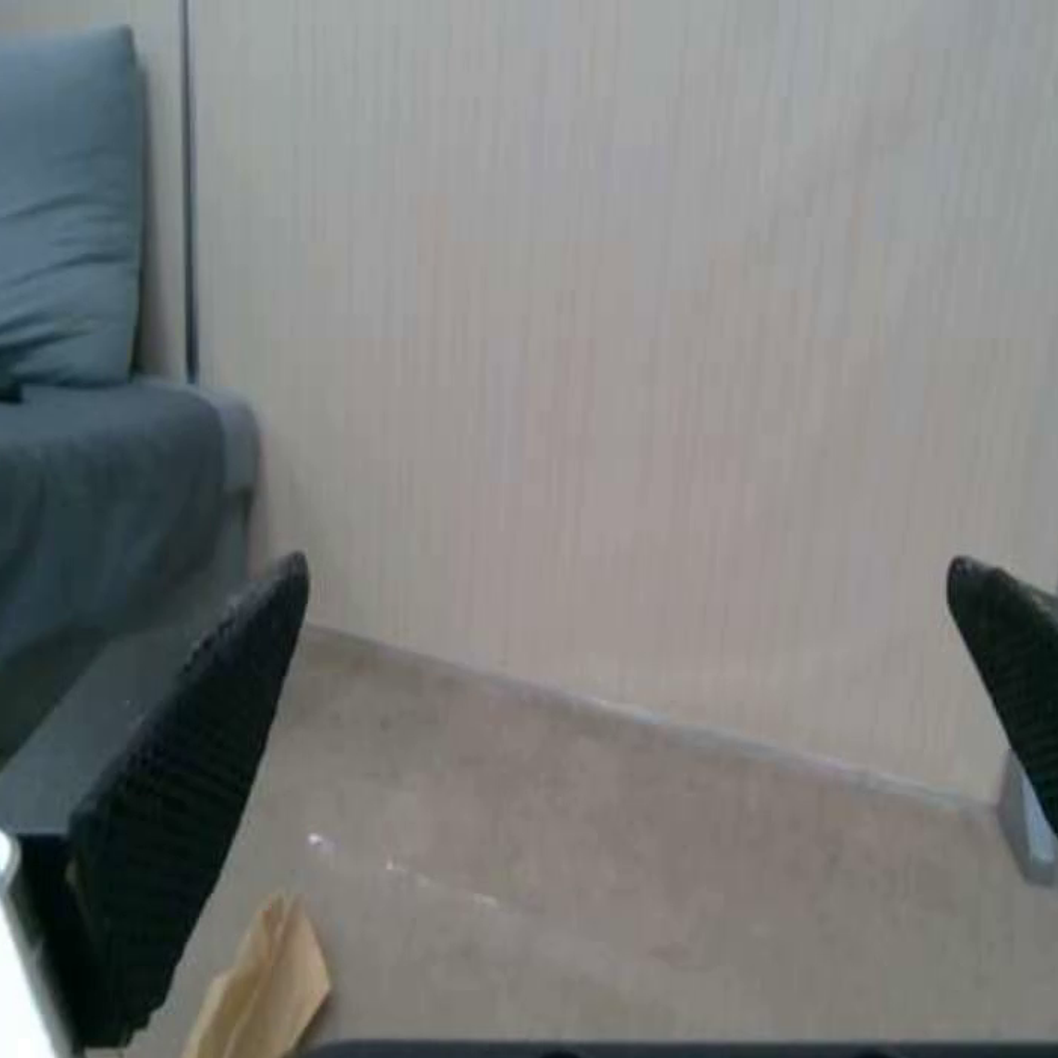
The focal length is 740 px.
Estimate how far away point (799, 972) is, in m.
0.707
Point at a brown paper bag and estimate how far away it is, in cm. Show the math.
Position in the image: (267, 998)
Endpoints: (215, 978), (299, 1035)
Apparent size = sqrt((299 - 215)**2 + (1035 - 978)**2) = 102 px
True size ~ 7.9 cm
Distance = focal length * true size / apparent size = 740 * 7.9 / 102 = 57.3 cm
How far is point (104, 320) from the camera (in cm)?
108.4
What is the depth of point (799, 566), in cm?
101.6
